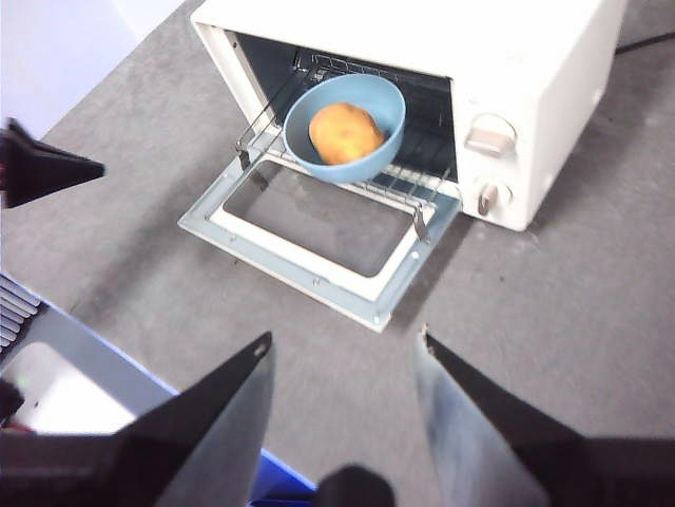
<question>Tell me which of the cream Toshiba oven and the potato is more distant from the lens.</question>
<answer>the potato</answer>
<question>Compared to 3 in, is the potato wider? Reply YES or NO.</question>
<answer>NO</answer>
